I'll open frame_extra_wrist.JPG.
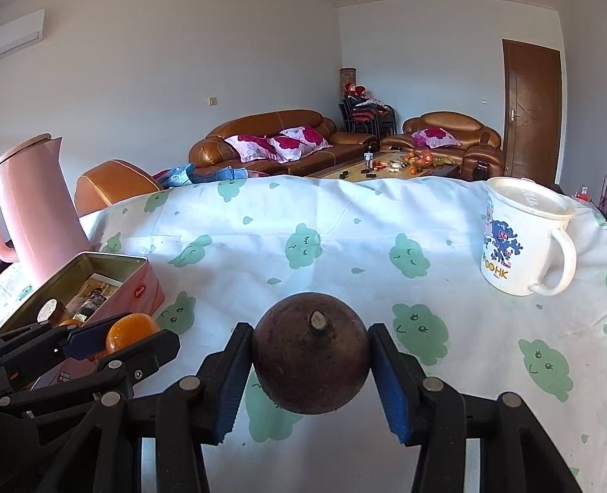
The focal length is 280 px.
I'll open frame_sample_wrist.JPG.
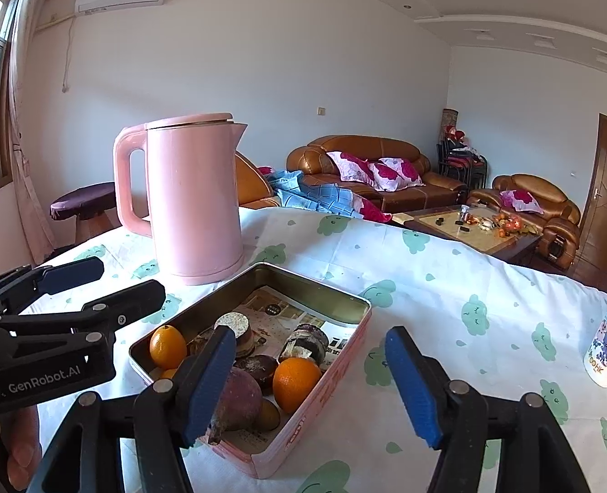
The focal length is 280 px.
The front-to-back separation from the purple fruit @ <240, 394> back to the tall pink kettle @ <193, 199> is 0.17 meters.
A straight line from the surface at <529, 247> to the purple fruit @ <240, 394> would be 2.15 meters long.
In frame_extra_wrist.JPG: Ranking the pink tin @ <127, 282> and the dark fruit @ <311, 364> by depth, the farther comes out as the pink tin.
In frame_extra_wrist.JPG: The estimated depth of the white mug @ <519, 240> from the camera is 0.19 meters.
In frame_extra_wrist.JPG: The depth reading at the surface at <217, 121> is 2.65 meters.
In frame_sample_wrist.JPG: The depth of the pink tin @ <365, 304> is 0.28 meters.
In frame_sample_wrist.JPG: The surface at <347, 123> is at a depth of 2.94 meters.
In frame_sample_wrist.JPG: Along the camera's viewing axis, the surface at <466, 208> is 1.67 meters out.
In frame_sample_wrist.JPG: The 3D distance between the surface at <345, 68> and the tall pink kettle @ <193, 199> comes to 3.08 meters.
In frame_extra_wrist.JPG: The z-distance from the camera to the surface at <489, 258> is 0.23 meters.
